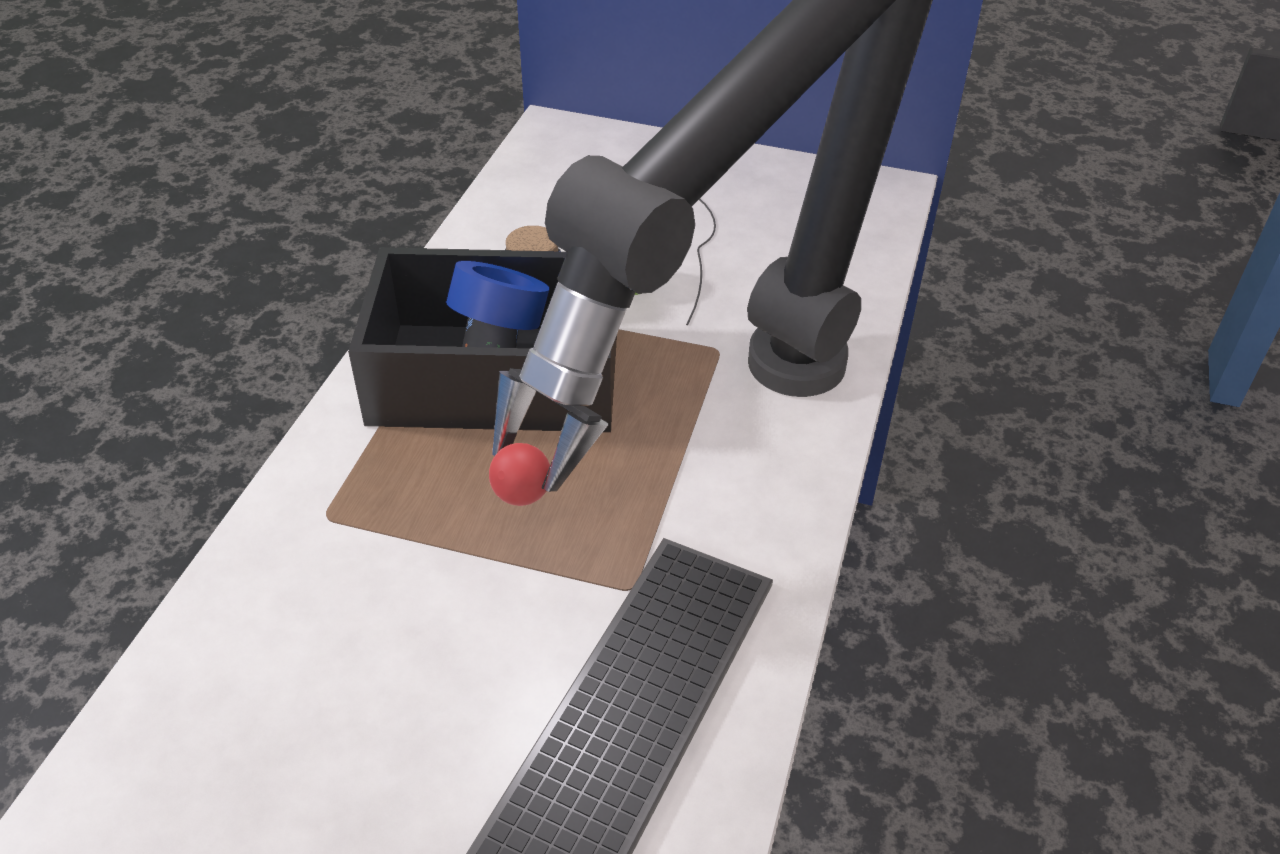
- camera to pixel column 638, row 826 distance pls
- Roughly 1.08 m from the viewpoint.
- In this photo, does the keyboard near column 629, row 711 lie less than 0.65 m from the point the shot was taken from?
- no
- Pixel column 1023, row 644 and pixel column 392, row 305: which one is nearer to the camera?
- Closer: pixel column 392, row 305
- Quick one: pixel column 1093, row 423 nearer the lens than pixel column 474, row 273?
- no
- Which is further into the scene, pixel column 882, row 793 or pixel column 330, row 355?
- Pixel column 330, row 355, it's more distant.
- how far apart pixel column 1023, row 644 and the keyboard near column 629, row 711
- About 1.23 m, straight-line.
